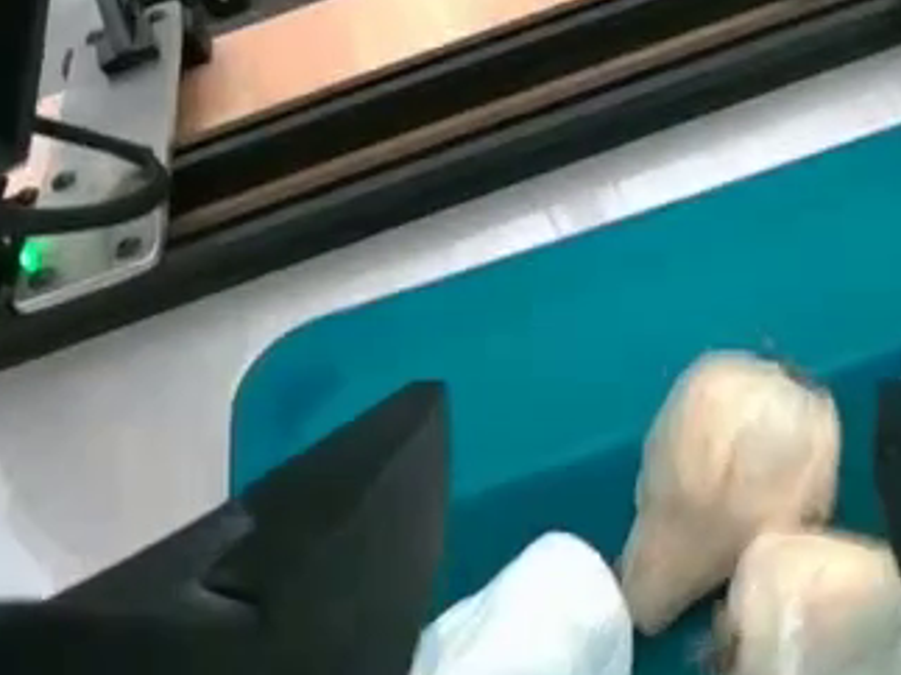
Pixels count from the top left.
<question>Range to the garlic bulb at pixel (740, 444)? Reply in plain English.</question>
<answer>Roughly 18.1 cm from the viewpoint.</answer>
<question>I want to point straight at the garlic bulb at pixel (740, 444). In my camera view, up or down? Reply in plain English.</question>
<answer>That's a move down.</answer>
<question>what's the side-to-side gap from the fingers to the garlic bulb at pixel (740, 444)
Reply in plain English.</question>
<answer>For the garlic bulb at pixel (740, 444): 2.1 cm to the right.</answer>
